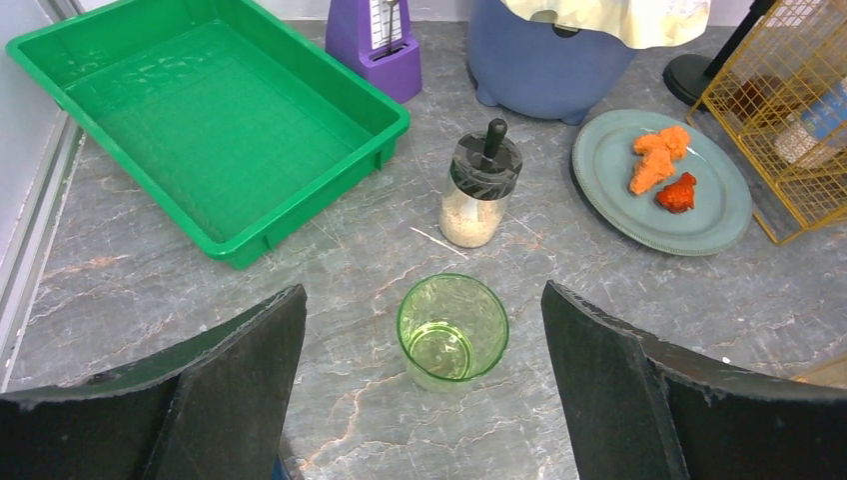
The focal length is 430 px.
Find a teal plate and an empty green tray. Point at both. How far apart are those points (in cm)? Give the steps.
Teal plate: at (699, 230), depth: about 48.9 cm
Empty green tray: at (200, 110), depth: about 50.8 cm
Gap in the image plane: about 60.0 cm
Depth gap = 50.8 - 48.9 = 1.9 cm
Straight-line distance = sqrt(gap in the image plane^2 + depth gap^2) = sqrt(60.0^2 + 1.9^2) = 60.0 cm
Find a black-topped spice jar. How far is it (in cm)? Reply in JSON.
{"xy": [480, 185], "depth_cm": 36.8}
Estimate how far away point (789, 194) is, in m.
0.54
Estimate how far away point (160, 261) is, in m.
0.41
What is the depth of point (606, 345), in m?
0.10
